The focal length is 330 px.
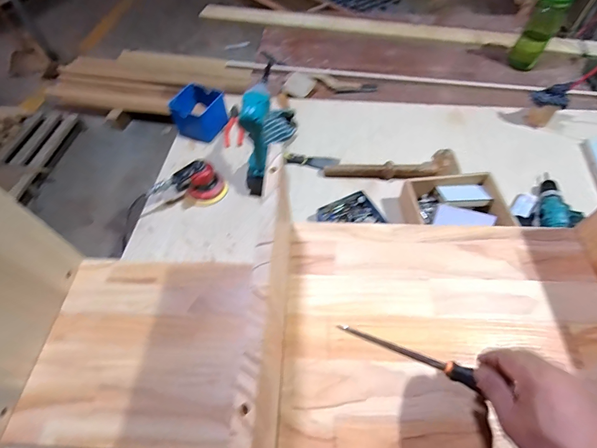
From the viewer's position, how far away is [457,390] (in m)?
0.420

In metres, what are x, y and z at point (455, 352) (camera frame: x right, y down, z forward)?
(0.213, 0.174, 0.444)

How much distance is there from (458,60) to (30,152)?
88.67 inches

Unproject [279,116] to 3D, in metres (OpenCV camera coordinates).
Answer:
(-0.056, -0.320, 0.975)

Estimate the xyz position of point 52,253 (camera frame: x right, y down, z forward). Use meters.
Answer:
(-0.486, 0.057, 0.647)

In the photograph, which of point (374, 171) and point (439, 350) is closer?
point (439, 350)

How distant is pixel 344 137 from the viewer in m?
0.987

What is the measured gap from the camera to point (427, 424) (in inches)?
15.97

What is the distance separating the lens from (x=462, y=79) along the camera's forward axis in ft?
3.676

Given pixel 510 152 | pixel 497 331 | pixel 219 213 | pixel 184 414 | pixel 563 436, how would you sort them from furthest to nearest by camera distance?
pixel 510 152, pixel 219 213, pixel 184 414, pixel 497 331, pixel 563 436

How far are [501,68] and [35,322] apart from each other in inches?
58.78

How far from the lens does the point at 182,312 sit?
0.648 m

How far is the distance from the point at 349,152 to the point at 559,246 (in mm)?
569

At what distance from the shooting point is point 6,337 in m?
0.550

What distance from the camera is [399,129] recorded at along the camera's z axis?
1.007 meters

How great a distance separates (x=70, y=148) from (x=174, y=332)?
193.7 cm

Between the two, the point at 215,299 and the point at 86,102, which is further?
the point at 86,102

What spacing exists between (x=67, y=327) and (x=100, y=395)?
155mm

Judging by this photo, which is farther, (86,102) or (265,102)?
(86,102)

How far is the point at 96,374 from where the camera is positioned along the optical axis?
57.9 centimetres

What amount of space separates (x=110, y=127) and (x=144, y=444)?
6.880 ft

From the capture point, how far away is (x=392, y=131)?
1.002 meters

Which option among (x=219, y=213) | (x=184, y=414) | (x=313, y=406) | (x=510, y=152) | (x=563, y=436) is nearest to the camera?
(x=563, y=436)
